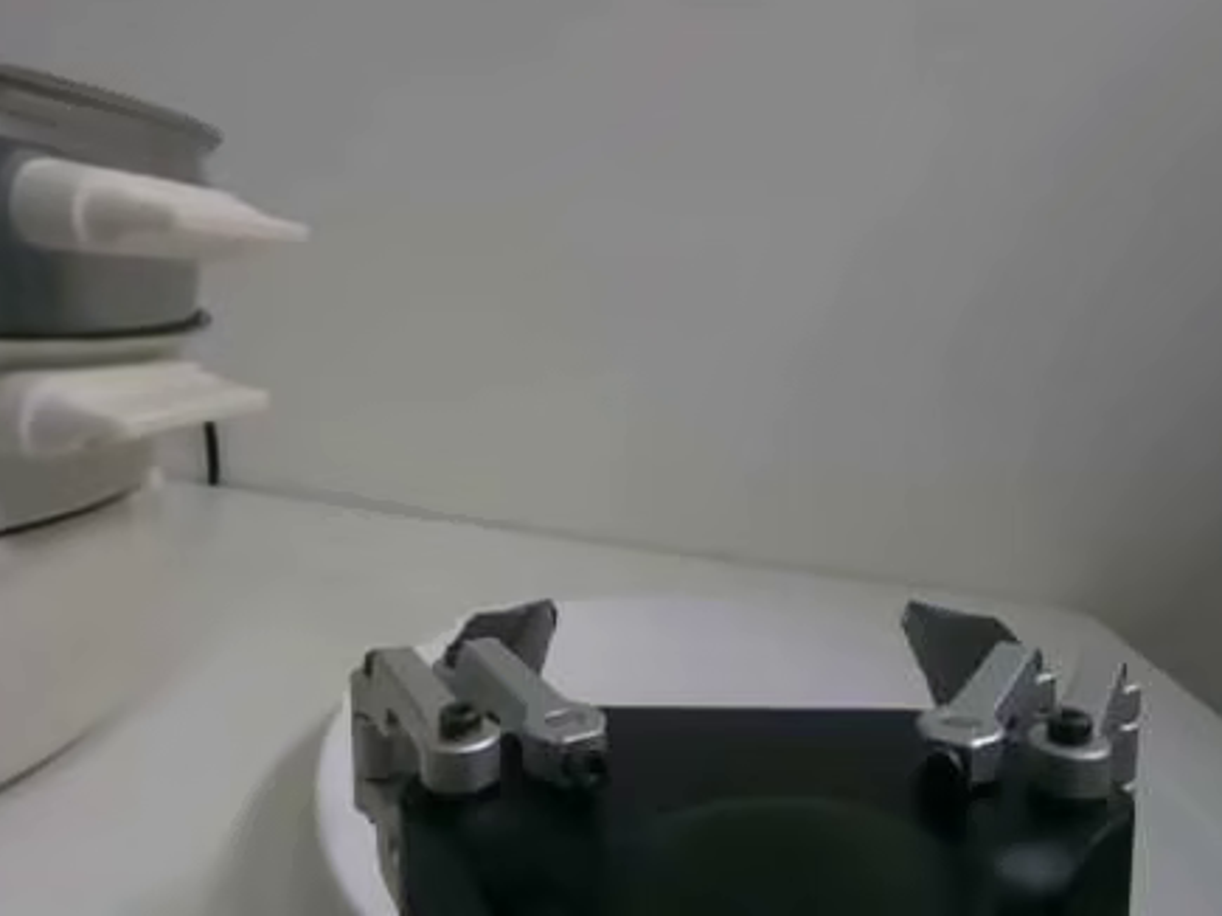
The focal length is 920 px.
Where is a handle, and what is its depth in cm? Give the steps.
Pixel: (96, 209)
Endpoints: (150, 256), (165, 182)
Apparent span = √((165 - 150)² + (256 - 182)²) = 76 px
Actual span ≈ 2.2 cm
Distance = focal length · actual span / apparent span = 920 · 2.2 / 76 = 26.6 cm
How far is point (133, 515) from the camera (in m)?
0.330
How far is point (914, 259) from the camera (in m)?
0.639
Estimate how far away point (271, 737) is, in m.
0.348
